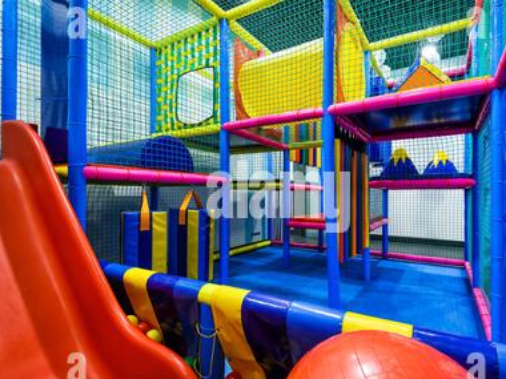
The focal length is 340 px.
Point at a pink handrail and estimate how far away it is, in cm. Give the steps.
Pixel: (416, 97)
Edges: (329, 111), (492, 84)
Apparent size = √((492 − 329)² + (111 − 84)²) = 165 px
True size ≈ 129.4 cm
Depth = focal length × true size ÷ apparent size = 340 × 129.4 ÷ 165 = 266.6 cm
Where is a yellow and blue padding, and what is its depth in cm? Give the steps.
Pixel: (262, 325)
Edges: (113, 290), (497, 365)
Apparent size = √((497 − 113)² + (365 − 290)²) = 391 px
True size ≈ 186.4 cm
Depth = focal length × true size ÷ apparent size = 340 × 186.4 ÷ 391 = 162.1 cm
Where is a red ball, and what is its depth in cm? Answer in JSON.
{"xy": [380, 371], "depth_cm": 103.1}
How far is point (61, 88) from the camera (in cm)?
289.5
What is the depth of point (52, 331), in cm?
177.3
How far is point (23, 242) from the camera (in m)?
2.010
